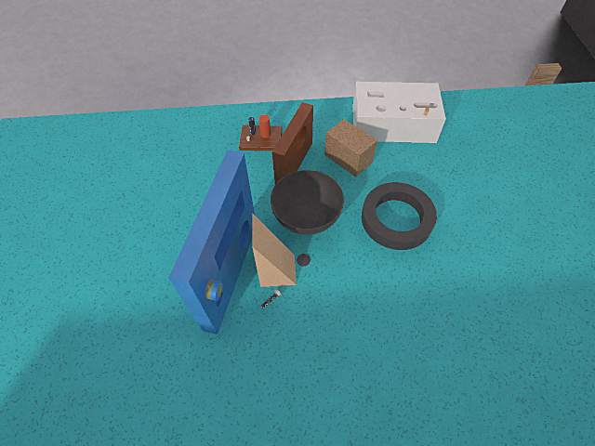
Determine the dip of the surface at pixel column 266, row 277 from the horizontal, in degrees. 90°.
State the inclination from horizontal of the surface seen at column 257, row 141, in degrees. 1°.
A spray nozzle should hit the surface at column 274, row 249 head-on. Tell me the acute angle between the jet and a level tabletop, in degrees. 23°.
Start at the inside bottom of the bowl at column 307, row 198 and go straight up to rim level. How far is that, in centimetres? 4.4 cm.
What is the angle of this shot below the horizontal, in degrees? 57°.
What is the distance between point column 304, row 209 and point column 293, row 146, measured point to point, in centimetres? 10.3 cm.
